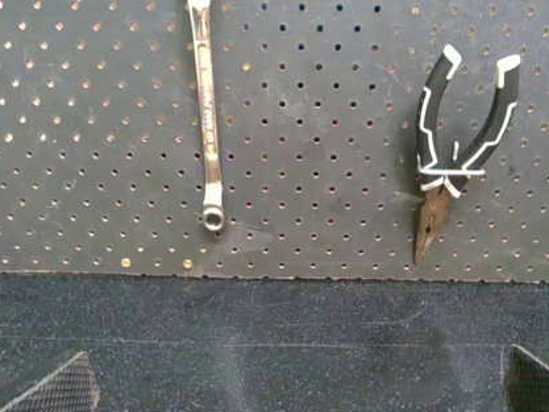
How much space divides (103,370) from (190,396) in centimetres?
6.4

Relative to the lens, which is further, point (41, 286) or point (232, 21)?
point (41, 286)

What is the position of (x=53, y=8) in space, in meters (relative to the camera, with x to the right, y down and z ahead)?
(-0.152, -0.136, 0.301)

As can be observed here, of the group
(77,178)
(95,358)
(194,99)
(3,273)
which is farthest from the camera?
(3,273)

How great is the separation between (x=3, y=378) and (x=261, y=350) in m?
0.167

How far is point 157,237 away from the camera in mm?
355

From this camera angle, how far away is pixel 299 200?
33.7 centimetres

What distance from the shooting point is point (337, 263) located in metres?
0.354

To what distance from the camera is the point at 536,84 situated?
0.979ft

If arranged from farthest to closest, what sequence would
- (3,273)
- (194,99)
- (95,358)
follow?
(3,273) > (194,99) > (95,358)

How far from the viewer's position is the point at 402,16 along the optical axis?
0.290 m

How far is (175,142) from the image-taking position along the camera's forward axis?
1.075ft

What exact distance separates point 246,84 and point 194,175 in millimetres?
81

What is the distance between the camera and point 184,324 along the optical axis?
0.317 m

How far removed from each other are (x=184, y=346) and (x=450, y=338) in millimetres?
188

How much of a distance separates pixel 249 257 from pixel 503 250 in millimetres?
209

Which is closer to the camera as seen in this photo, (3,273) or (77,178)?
(77,178)

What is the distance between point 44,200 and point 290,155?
20.2 centimetres

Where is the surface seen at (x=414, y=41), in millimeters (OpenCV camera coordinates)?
(97, -114, 295)

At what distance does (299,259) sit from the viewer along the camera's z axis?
1.162 feet

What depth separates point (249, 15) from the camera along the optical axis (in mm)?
296

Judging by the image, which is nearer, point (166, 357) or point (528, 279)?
point (166, 357)

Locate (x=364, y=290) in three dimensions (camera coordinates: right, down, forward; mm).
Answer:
(73, 69, 344)
